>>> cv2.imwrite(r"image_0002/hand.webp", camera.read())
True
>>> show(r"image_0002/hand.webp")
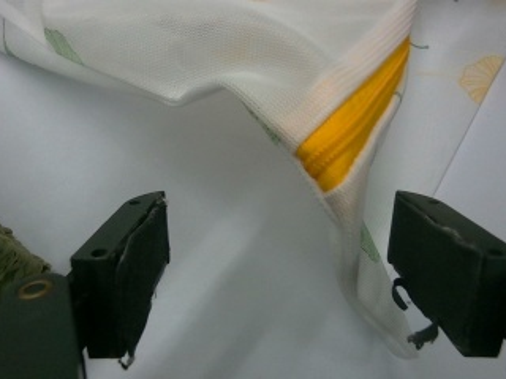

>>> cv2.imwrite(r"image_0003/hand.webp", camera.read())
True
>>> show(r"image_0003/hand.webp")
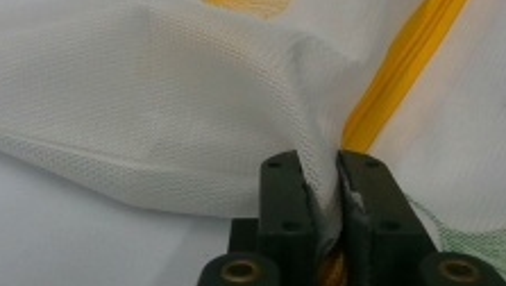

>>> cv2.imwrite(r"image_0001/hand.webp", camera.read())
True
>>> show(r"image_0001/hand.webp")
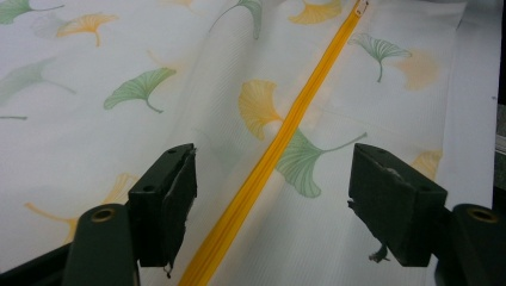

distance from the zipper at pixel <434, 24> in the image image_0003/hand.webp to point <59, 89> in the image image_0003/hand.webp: 10.9 centimeters
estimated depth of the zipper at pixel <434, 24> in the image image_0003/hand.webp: 14.9 centimeters
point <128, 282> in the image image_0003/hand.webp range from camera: 11.2 centimeters
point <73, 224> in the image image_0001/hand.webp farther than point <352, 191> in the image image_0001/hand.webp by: 4.0 centimeters
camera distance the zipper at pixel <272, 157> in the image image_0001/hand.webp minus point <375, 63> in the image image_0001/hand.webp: -6.1 centimeters
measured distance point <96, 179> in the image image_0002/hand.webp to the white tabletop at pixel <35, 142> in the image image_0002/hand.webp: 4.0 centimeters
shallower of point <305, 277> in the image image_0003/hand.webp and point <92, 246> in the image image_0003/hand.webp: point <305, 277> in the image image_0003/hand.webp
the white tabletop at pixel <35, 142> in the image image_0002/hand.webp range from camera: 17.3 centimeters
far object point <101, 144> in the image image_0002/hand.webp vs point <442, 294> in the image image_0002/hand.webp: point <101, 144> in the image image_0002/hand.webp
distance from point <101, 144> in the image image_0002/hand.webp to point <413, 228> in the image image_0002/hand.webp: 15.1 centimeters
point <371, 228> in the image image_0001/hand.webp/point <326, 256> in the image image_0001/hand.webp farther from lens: point <326, 256> in the image image_0001/hand.webp
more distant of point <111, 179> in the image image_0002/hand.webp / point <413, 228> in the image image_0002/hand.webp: point <111, 179> in the image image_0002/hand.webp
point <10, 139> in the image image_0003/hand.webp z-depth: 11.5 centimeters
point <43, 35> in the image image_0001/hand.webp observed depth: 24.3 centimeters
